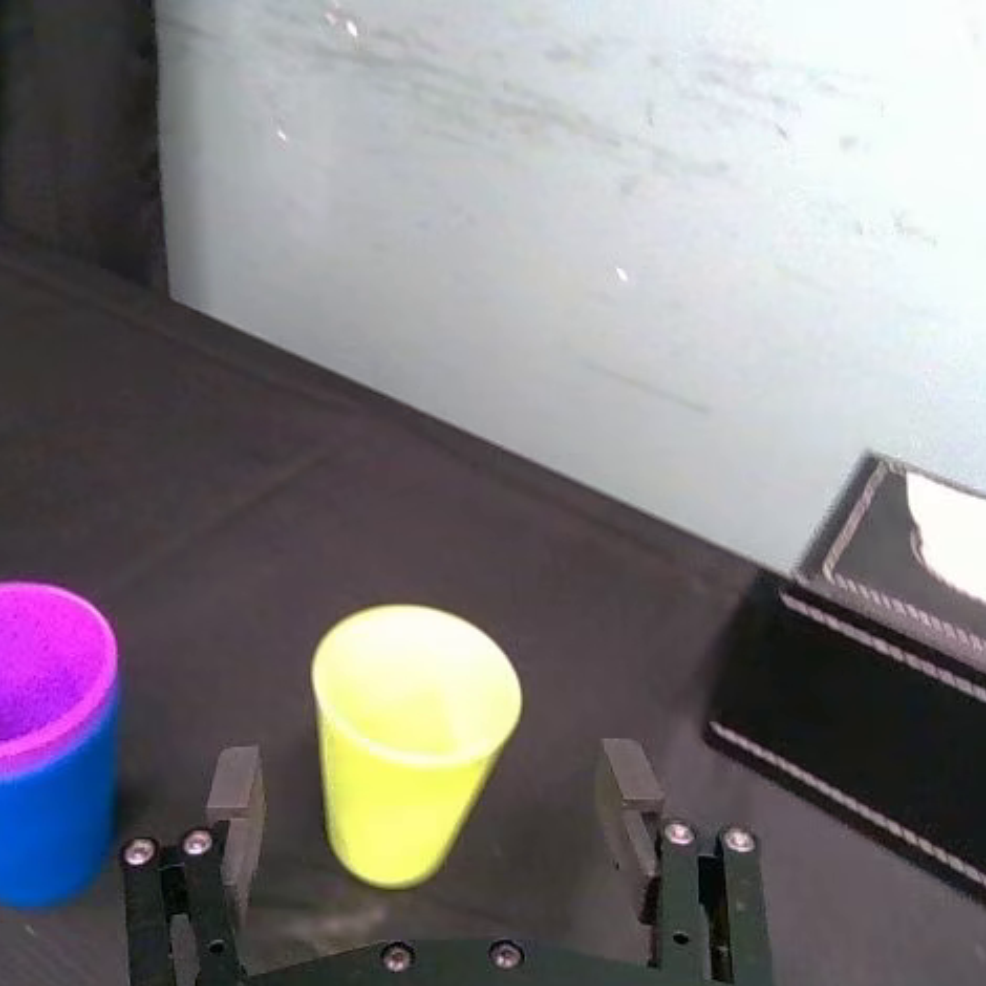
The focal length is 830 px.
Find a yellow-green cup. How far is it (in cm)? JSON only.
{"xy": [418, 693], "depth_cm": 29.2}
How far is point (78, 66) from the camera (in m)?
0.81
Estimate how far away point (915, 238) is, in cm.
56.6
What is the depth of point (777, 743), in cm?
33.3
